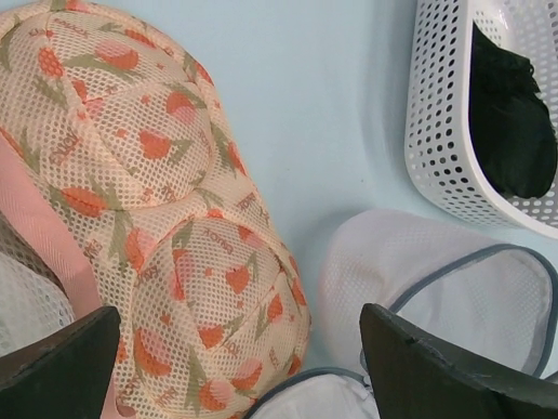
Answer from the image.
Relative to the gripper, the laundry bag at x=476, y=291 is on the right.
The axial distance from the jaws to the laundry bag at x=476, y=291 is 14 centimeters.
